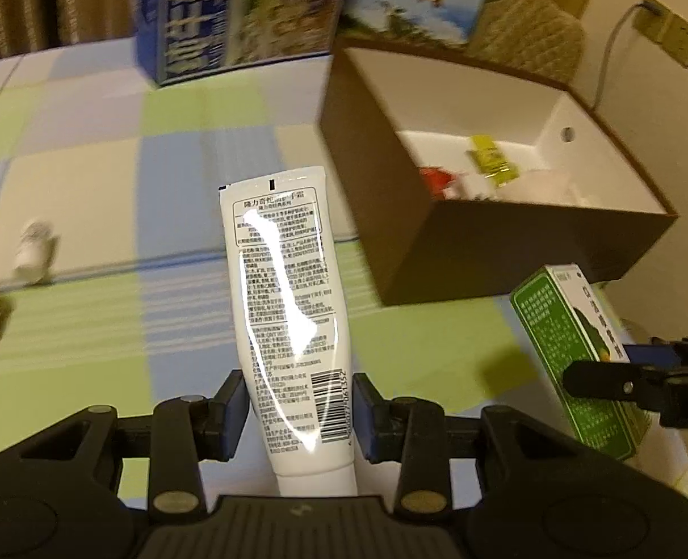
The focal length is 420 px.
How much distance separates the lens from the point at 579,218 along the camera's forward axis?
0.302 meters

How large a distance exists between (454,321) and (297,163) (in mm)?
220

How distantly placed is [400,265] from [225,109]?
0.298 metres

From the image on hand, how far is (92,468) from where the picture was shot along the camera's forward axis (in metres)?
0.062

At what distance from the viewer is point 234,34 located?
46.2cm

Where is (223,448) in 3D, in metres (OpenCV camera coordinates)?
(-0.030, 0.043, 0.098)

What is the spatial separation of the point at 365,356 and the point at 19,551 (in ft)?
0.916

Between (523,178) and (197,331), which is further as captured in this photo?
(523,178)

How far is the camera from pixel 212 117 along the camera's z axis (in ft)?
1.431

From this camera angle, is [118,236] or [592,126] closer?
[118,236]

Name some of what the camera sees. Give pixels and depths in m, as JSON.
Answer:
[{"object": "open brown box", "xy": [425, 236], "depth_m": 0.274}, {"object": "checked tabletop", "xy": [96, 373], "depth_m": 0.246}, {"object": "small white bottle", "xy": [36, 253], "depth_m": 0.260}, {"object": "white tube", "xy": [283, 305], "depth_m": 0.151}]

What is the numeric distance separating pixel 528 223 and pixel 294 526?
0.283m

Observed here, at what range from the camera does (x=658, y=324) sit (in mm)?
726

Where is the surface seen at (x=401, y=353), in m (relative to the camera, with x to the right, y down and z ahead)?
(0.044, 0.056, 0.317)

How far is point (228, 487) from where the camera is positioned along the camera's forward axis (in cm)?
22.7

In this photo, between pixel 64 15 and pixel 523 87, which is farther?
pixel 64 15

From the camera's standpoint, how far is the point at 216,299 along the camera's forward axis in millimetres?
306

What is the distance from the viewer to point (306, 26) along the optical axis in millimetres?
524
